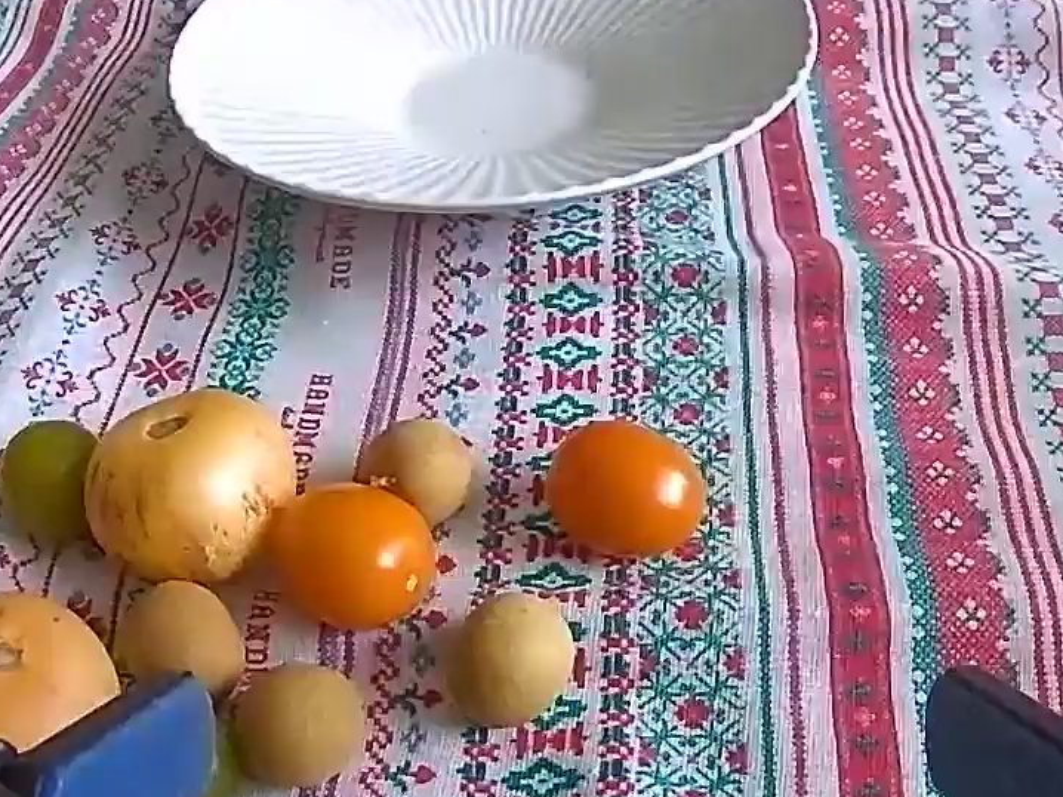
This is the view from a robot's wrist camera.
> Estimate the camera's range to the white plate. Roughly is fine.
15 in
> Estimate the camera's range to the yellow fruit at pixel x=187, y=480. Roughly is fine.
9 in
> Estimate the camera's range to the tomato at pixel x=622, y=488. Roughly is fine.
9 in
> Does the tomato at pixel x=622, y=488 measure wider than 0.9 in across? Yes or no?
yes
